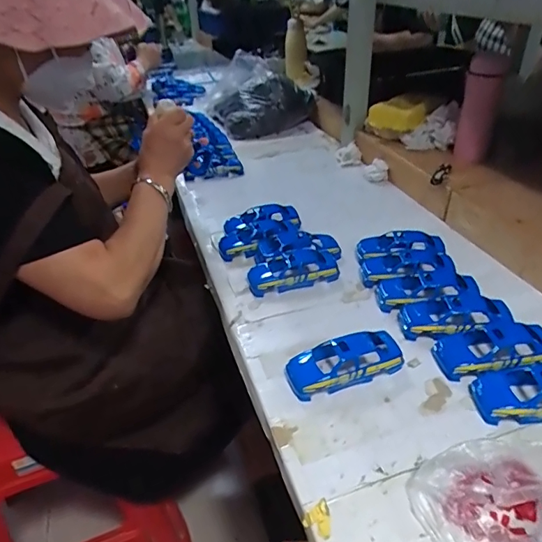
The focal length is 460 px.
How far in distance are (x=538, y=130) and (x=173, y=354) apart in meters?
0.83

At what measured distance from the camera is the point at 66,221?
1.891 ft

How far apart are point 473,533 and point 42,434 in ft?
2.19

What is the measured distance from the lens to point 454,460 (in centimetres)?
39.6

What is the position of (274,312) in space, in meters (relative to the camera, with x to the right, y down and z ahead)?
(0.005, 0.057, 0.629)

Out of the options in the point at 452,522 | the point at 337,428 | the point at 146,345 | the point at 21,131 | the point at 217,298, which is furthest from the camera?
the point at 146,345

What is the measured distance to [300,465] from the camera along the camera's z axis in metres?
0.44

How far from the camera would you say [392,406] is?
48.7 centimetres

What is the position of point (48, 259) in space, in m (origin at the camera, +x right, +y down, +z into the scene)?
(-0.262, -0.014, 0.541)

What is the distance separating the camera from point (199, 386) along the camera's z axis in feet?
2.83

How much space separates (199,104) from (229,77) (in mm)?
223

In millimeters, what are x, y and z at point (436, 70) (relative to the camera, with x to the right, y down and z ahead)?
(418, -508, 1160)

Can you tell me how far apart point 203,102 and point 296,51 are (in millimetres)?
387

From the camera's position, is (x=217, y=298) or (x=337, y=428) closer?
(x=337, y=428)

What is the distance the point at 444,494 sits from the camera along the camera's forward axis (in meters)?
0.39

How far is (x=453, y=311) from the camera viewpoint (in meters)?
0.57

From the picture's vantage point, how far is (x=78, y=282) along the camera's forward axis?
0.56 metres

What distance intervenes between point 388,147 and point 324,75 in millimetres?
520

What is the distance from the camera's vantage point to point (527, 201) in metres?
0.74

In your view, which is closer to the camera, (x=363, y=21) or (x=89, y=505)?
(x=363, y=21)

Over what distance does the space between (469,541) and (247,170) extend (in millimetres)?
897

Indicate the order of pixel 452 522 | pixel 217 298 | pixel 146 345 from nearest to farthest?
pixel 452 522 < pixel 217 298 < pixel 146 345

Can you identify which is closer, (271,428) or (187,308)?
(271,428)
